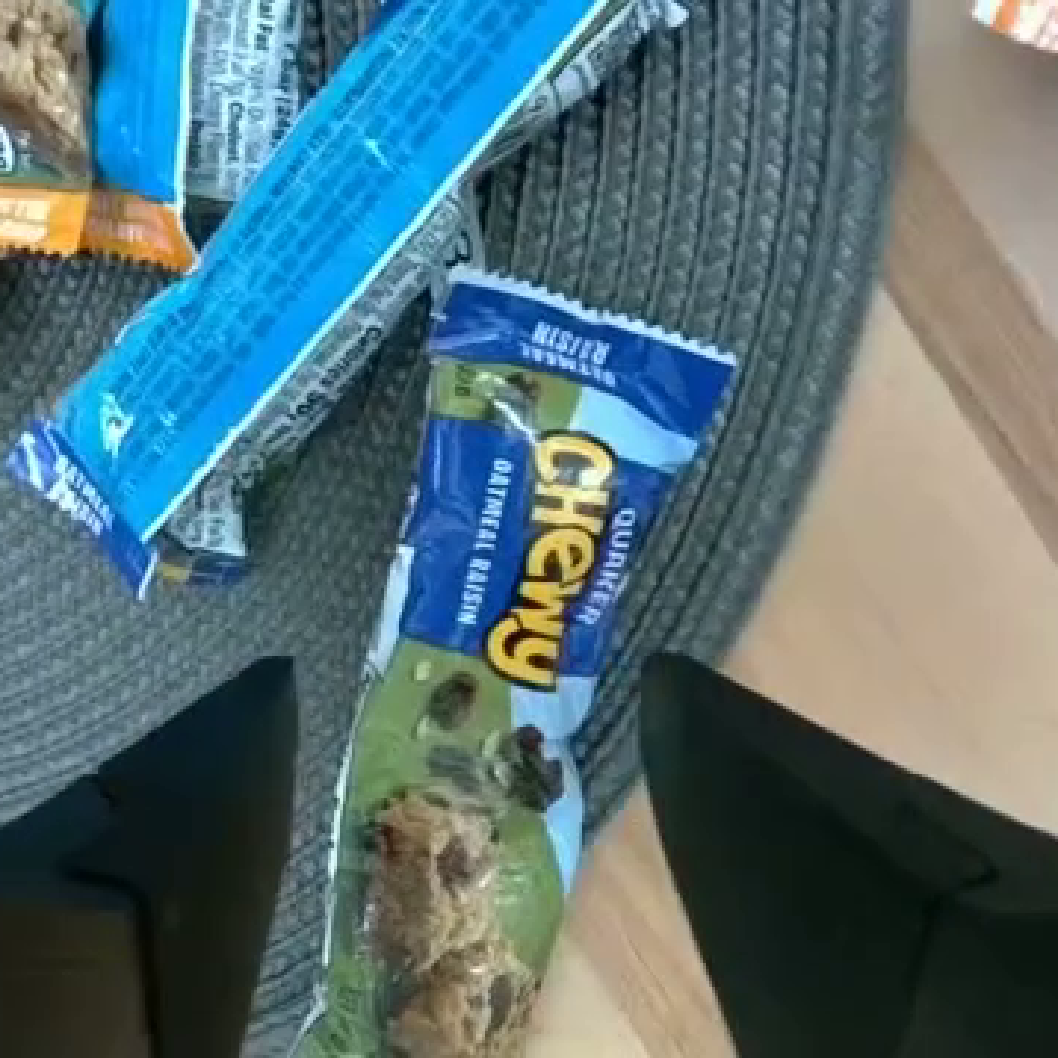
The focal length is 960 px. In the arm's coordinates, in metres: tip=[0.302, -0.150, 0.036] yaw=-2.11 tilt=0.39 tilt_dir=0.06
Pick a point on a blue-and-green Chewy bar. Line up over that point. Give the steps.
Blue-and-green Chewy bar: at (492, 704)
Going straight down, the gripper lands at: (500, 671)
Offset right in the picture ~ -0.001 m
Offset up in the picture ~ -0.005 m
Picture right, in the arm's axes = (cos(yaw), sin(yaw)) = (cos(-2.11), sin(-2.11)) = (-0.513, -0.858)
Picture up, in the arm's axes = (-sin(yaw), cos(yaw)) = (0.858, -0.513)
Move = offset right * picture right + offset up * picture up = -0.001 * (-0.513, -0.858) + (-0.005) * (0.858, -0.513) = (-0.004, 0.003) m
New position = tip + move = (0.302, -0.150) + (-0.004, 0.003) = (0.298, -0.147) m
Length of the move = sqrt((-0.004)**2 + 0.003**2) = 0.005 m
Lined up to begin with (within 0.02 m)? 0.005 < 0.02, so yes
